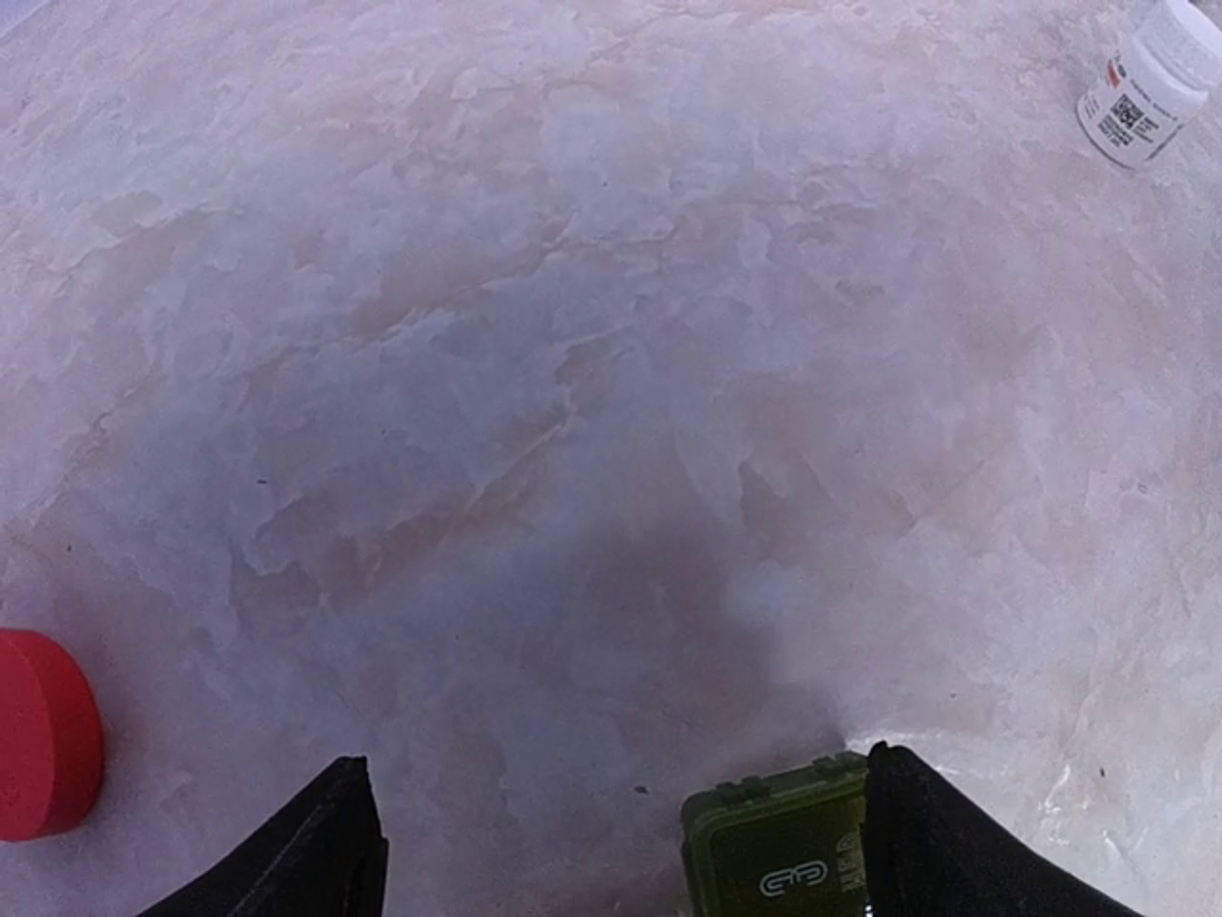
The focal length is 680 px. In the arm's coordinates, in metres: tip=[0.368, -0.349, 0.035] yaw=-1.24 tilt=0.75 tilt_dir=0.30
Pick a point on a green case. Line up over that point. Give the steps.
Green case: at (772, 864)
Going straight down, the gripper lands at: (617, 765)
Offset right in the image ≈ 0.024 m
Offset up in the image ≈ -0.013 m
Image right, in the arm's axes = (cos(yaw), sin(yaw)) = (cos(-1.24), sin(-1.24)) = (0.325, -0.946)
Image up, in the arm's axes = (-sin(yaw), cos(yaw)) = (0.946, 0.325)
Move = offset right * image right + offset up * image up = 0.024 * (0.325, -0.946) + (-0.013) * (0.946, 0.325) = (-0.004, -0.027) m
Goal = tip + move = (0.368, -0.349) + (-0.004, -0.027) = (0.364, -0.376) m
Length of the move = sqrt((-0.004)^2 + (-0.027)^2) = 0.027 m
Lined up already (within 0.02 m)? 0.027 >= 0.02, so no
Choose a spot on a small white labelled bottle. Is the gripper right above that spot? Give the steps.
Small white labelled bottle: at (1142, 85)
Going straight down, the gripper lands at: (617, 765)
Offset right in the image ≈ 0.162 m
Offset up in the image ≈ 0.167 m
Image right, in the arm's axes = (cos(yaw), sin(yaw)) = (cos(-1.24), sin(-1.24)) = (0.325, -0.946)
Image up, in the arm's axes = (-sin(yaw), cos(yaw)) = (0.946, 0.325)
Move = offset right * image right + offset up * image up = 0.162 * (0.325, -0.946) + 0.167 * (0.946, 0.325) = (0.211, -0.099) m
Goal = tip + move = (0.368, -0.349) + (0.211, -0.099) = (0.579, -0.448) m
Length of the move = sqrt(0.211^2 + (-0.099)^2) = 0.233 m
Lined up (within 0.02 m)? 0.233 >= 0.02, so no
